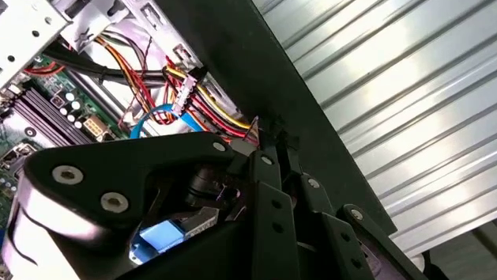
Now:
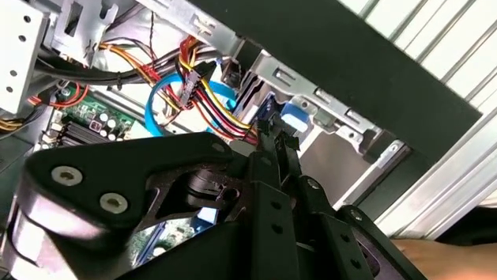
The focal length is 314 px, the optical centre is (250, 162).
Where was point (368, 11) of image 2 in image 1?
[342, 94]
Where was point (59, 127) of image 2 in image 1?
[17, 90]
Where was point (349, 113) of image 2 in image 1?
hidden
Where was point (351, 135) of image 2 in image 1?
hidden
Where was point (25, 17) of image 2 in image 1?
[46, 18]
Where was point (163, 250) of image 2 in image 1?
hidden
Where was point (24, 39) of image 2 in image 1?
[37, 35]
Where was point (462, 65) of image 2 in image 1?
[397, 162]
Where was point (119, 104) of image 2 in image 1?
[91, 89]
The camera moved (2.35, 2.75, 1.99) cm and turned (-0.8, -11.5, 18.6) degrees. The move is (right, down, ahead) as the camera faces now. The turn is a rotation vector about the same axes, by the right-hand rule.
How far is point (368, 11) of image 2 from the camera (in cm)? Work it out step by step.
Match in image 1: (342, 94)
Lens distortion: small
Corrected for the turn = (342, 94) rotated by (0.8, 11.5, -18.6) degrees = (384, 46)
Shift in y = 46 − 11 = 35 px
Pixels from centre = 46 − 162 = -116 px
Depth = (focal length × move down − pixels from centre × move ahead) ÷ shift = (314 × 2.75 − (-116) × 1.99) ÷ 35 = (863.5 − (-230.84)) ÷ 35 = 1094.34 ÷ 35 = 31.3 cm
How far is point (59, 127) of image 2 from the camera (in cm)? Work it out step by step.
Match in image 1: (17, 90)
Lens distortion: small
Corrected for the turn = (17, 90) rotated by (0.8, 11.5, -18.6) degrees = (92, 154)
Shift in x = 92 − 59 = 33 px
Pixels from centre = 92 − 250 = -158 px
Depth = (focal length × move right − pixels from centre × move ahead) ÷ shift = (314 × 2.35 − (-158) × 1.99) ÷ 33 = (737.9 − (-314.42)) ÷ 33 = 1052.32 ÷ 33 = 31.9 cm
